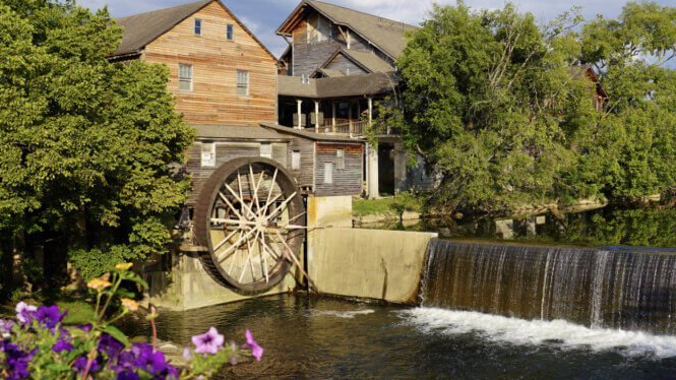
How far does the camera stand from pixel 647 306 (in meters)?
16.3

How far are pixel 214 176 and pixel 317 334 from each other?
6496mm

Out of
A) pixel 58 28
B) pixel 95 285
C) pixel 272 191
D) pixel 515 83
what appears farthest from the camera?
pixel 515 83

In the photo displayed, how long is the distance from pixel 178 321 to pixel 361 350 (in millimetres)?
6114

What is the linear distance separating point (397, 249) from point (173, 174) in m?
7.64

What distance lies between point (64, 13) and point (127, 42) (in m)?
8.27

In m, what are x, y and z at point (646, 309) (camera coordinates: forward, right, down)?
(16.33, 7.27, 2.82)

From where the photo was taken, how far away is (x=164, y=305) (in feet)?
70.9

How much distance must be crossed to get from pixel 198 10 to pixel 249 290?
12461 millimetres

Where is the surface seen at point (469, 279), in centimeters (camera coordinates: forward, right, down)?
(1967, 369, 252)

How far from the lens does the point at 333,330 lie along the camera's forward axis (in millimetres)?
18124

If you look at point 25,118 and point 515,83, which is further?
point 515,83

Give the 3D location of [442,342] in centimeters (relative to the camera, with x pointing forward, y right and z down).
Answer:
(1640, 245, 356)

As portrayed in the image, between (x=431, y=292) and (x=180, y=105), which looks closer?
(x=431, y=292)

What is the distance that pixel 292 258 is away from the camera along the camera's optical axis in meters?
23.4

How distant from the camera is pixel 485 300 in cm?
1919

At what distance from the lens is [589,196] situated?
4246 cm

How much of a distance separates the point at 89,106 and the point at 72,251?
16.6 ft

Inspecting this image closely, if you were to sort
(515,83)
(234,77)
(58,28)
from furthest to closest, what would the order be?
(515,83) > (234,77) > (58,28)

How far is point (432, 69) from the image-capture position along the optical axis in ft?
111

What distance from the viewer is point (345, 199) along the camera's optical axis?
25205 mm

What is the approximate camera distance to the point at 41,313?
3.96 metres

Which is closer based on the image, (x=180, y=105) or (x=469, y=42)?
(x=180, y=105)
